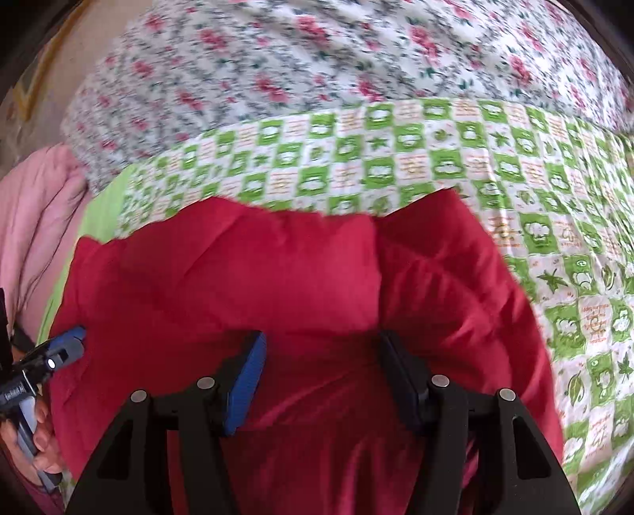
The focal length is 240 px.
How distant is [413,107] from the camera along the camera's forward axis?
0.841 feet

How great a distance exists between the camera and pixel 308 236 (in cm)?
13.1

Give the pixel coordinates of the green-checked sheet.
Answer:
[555,222]

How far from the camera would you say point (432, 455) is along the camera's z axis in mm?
41

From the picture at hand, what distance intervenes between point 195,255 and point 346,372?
108 mm

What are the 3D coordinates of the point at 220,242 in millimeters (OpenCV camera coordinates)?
(-60, -17, 134)

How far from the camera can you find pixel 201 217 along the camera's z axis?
0.14m

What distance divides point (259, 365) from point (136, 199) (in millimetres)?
515

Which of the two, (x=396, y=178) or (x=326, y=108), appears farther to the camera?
(x=326, y=108)

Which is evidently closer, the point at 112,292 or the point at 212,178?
the point at 112,292

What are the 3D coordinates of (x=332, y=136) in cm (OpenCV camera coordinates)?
(1.5, -18.5, 29.8)

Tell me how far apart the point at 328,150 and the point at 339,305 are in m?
0.25

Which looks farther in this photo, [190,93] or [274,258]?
[190,93]

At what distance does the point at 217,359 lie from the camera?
0.11 metres

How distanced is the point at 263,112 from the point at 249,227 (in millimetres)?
304

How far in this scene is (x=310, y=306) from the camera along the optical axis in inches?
4.53

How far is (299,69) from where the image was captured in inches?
10.13

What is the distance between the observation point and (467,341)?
9.2 cm
